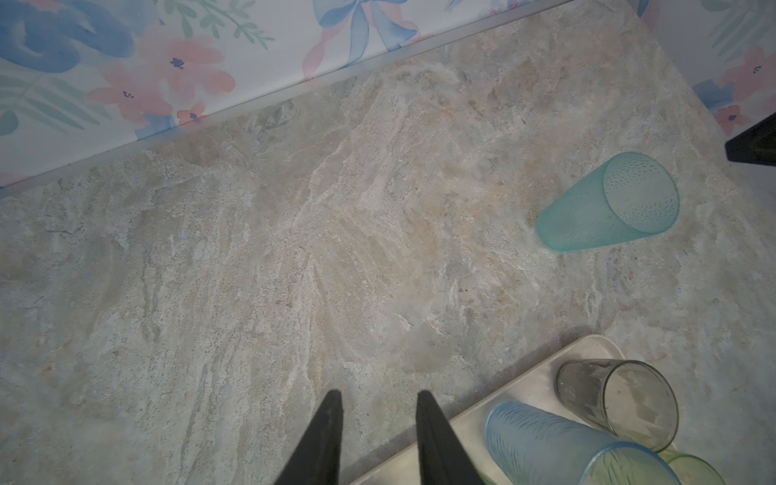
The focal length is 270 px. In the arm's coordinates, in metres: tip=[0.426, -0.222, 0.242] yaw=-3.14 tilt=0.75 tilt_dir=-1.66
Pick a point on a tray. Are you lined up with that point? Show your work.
Tray: pixel (529, 388)
Where the gripper would land if it went straight down: (366, 350)
Gap right in the image ~ 0.193 m
Gap up in the image ~ -0.040 m
Image right, in the arm's axes = (cos(yaw), sin(yaw)) = (cos(-3.14), sin(-3.14)) = (-1.000, -0.002)
Image up, in the arm's axes = (-sin(yaw), cos(yaw)) = (0.002, -1.000)
Move = gap right * image right + gap up * image up = 0.193 * (-1.000, -0.002) + (-0.040) * (0.002, -1.000) = (-0.193, 0.040) m
Target = tip + move = (0.426, -0.222) + (-0.193, 0.040) = (0.233, -0.182) m
Length of the move = sqrt((-0.193)**2 + 0.040**2) = 0.197 m
Lined up (within 0.02 m)? 0.197 >= 0.02, so no
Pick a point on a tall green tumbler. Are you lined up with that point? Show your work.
Tall green tumbler: pixel (621, 206)
Where the gripper would land if it went straight down: (366, 350)
Gap right in the image ~ 0.237 m
Gap up in the image ~ 0.128 m
Image right, in the arm's axes = (cos(yaw), sin(yaw)) = (cos(-3.14), sin(-3.14)) = (-1.000, -0.002)
Image up, in the arm's axes = (-sin(yaw), cos(yaw)) = (0.002, -1.000)
Move = gap right * image right + gap up * image up = 0.237 * (-1.000, -0.002) + 0.128 * (0.002, -1.000) = (-0.237, -0.128) m
Target = tip + move = (0.426, -0.222) + (-0.237, -0.128) = (0.189, -0.350) m
Length of the move = sqrt((-0.237)**2 + (-0.128)**2) = 0.269 m
Lined up (within 0.02 m)? 0.269 >= 0.02, so no
